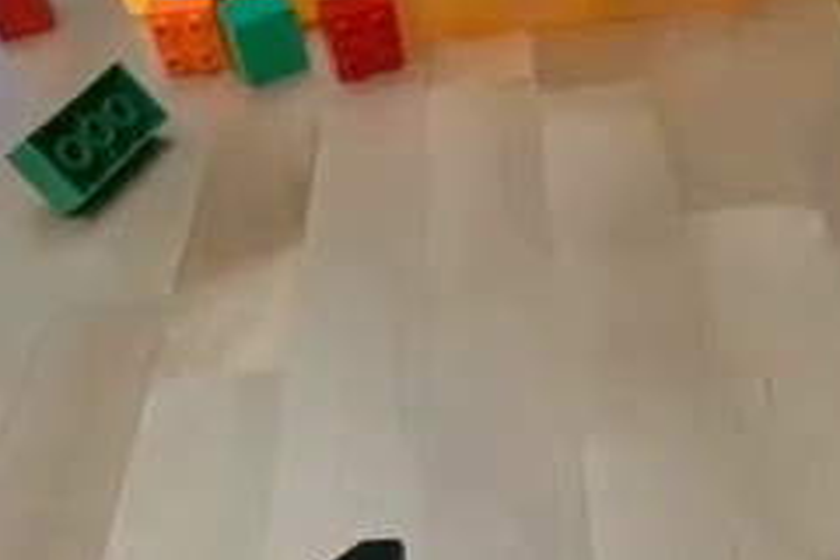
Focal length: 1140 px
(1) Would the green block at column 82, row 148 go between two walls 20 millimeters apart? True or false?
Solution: false
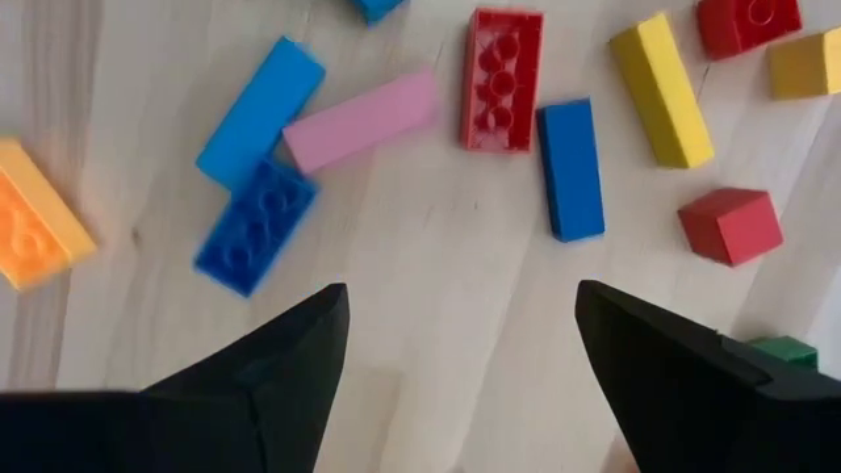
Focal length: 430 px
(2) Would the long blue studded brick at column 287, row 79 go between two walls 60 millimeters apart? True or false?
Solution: true
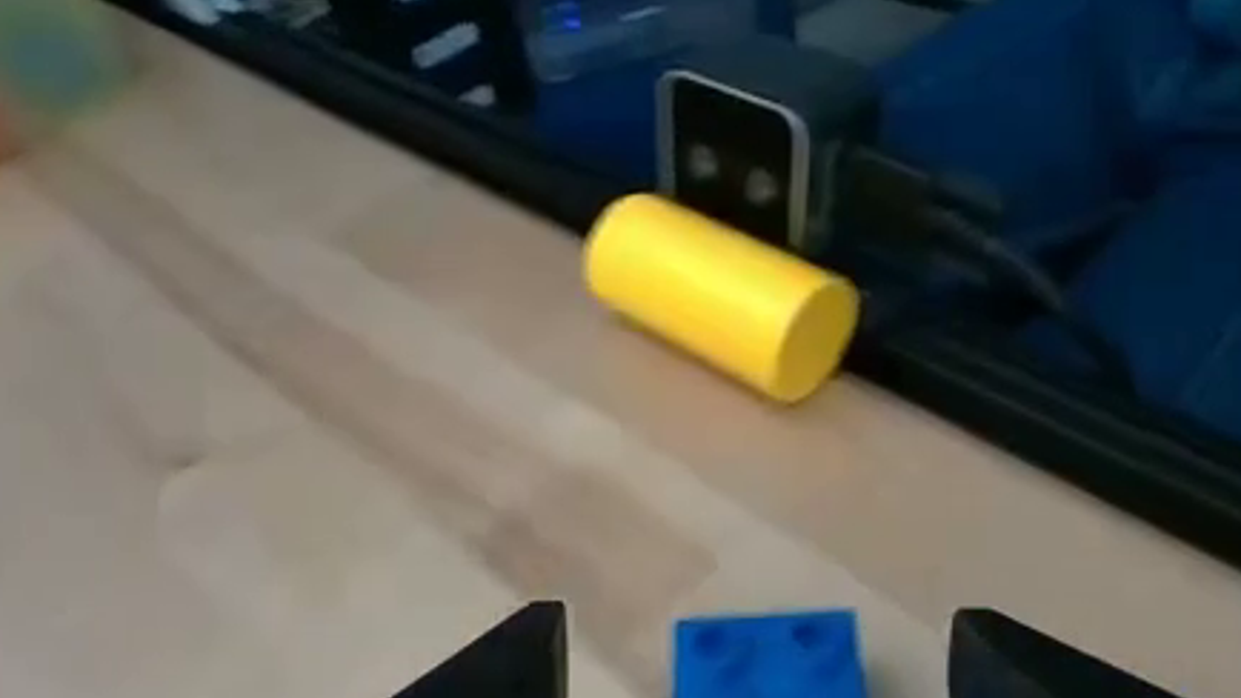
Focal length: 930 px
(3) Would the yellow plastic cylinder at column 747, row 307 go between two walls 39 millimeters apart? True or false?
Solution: true
